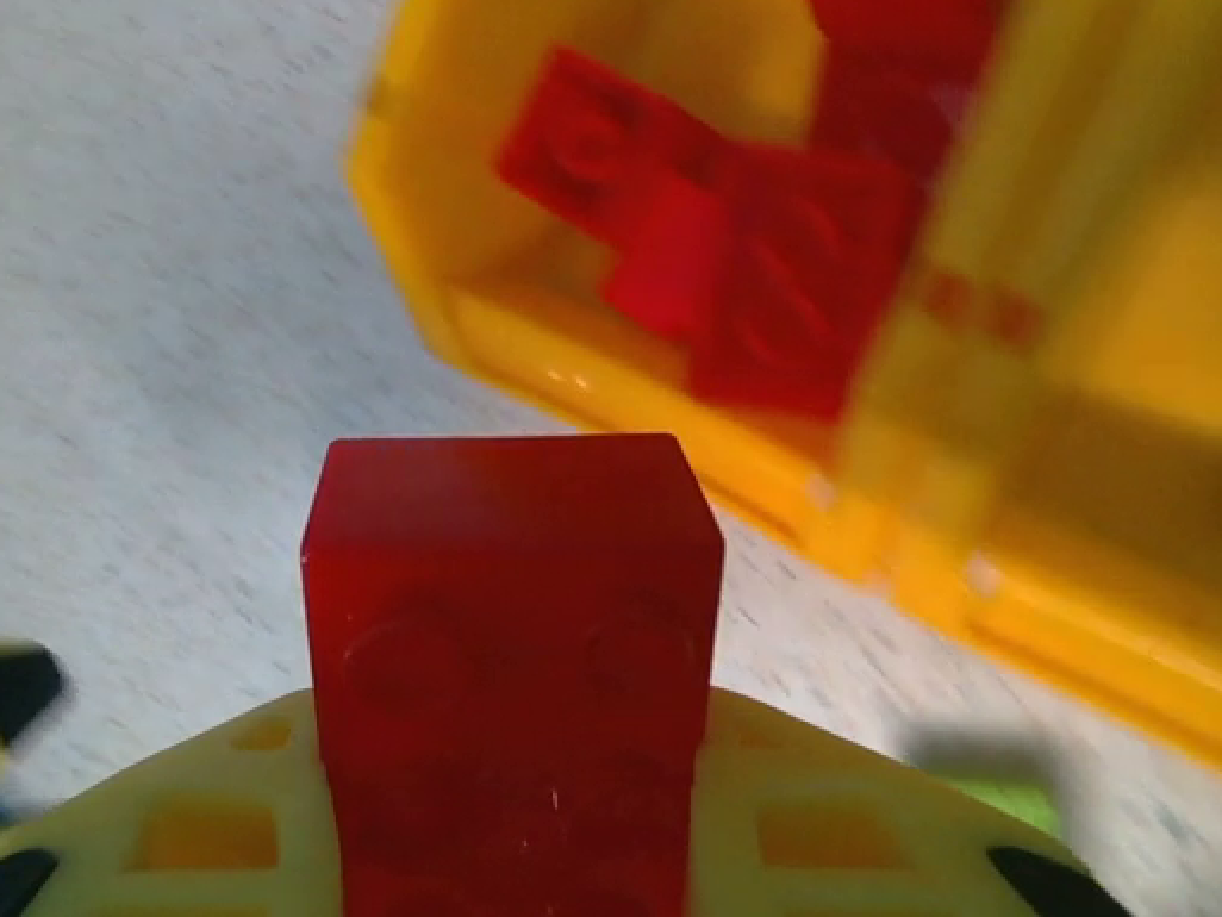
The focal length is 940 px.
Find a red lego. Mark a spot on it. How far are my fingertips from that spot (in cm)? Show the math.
Where the fingertips would meet: at (517, 744), depth ≈ 9.3 cm
Red lego: at (513, 591), depth ≈ 7.1 cm
Forward = object depth - fingertip depth = 7.1 - 9.3 = -2.2 cm
Right of the fingertips ≈ -0.1 cm
Down from the fingertips ≈ -2.0 cm
Distance = sqrt(forward^2 + right^2 + down^2) = sqrt((-2.2)^2 + (-0.1)^2 + (-2.0)^2) = 3.0 cm
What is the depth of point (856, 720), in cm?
20.8
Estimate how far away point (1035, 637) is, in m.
0.15
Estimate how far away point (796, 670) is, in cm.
21.6
